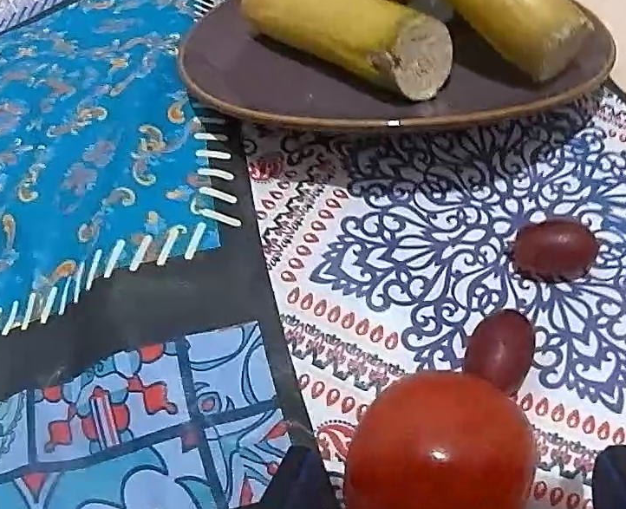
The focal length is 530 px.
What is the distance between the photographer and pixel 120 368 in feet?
0.55

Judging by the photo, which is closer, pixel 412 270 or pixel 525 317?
pixel 525 317

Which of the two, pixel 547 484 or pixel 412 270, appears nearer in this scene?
pixel 547 484

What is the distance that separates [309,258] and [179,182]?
6.3 centimetres

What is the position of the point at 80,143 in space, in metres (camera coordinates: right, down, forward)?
(-0.108, -0.051, 0.222)

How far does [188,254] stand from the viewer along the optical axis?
7.31 inches

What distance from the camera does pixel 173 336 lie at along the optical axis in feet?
0.56

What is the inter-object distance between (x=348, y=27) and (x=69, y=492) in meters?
0.19

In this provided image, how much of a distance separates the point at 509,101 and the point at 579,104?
0.05 metres

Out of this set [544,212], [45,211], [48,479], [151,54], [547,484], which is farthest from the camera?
[151,54]

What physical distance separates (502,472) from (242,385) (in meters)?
0.09

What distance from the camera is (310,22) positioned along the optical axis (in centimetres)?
20.7

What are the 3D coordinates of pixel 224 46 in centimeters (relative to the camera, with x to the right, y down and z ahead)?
(-4.5, -9.6, 23.5)

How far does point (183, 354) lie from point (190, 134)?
93 millimetres

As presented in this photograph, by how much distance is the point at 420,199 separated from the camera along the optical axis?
0.19m

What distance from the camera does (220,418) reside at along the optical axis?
6.11 inches

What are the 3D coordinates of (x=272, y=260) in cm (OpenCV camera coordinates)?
(-1.4, 0.2, 18.2)

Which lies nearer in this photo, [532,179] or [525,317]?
[525,317]

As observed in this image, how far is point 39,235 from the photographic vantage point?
0.20 metres

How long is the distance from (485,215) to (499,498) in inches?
4.18

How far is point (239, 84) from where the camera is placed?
0.21m

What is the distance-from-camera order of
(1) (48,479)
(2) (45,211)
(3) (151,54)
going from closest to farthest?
(1) (48,479) < (2) (45,211) < (3) (151,54)

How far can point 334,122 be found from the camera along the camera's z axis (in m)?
0.16
